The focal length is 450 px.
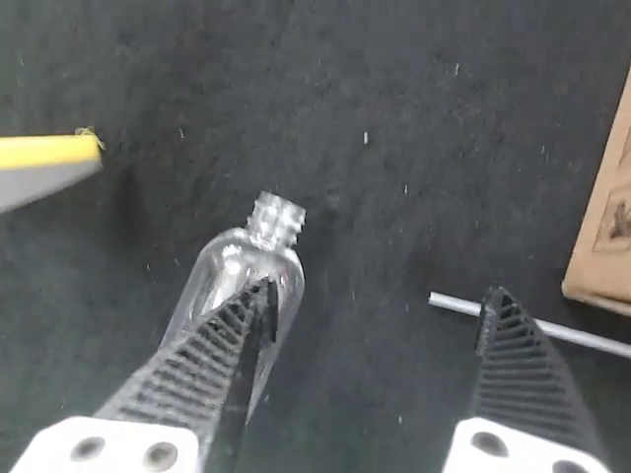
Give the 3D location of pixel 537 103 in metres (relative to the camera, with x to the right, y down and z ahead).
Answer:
(0.090, -0.050, 0.177)

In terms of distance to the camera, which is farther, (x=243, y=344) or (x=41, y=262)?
(x=41, y=262)

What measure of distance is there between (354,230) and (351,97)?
0.055m

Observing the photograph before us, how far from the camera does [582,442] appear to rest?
7.7cm

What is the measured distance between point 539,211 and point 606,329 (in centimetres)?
5.0

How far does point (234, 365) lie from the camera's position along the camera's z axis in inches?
3.97

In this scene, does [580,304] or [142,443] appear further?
[580,304]

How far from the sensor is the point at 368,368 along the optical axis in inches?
7.11

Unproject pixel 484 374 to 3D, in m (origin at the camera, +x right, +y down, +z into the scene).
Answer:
(0.037, 0.030, 0.094)

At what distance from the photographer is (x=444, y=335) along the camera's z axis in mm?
176

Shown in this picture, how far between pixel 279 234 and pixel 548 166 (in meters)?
0.109

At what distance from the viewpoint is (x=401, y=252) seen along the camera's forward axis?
18.0cm

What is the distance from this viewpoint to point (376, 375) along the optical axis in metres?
0.180

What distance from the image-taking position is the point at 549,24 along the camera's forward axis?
0.178m

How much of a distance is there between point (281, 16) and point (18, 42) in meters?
0.126

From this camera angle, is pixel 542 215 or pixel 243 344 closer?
pixel 243 344

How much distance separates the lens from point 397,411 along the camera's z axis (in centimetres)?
17.8
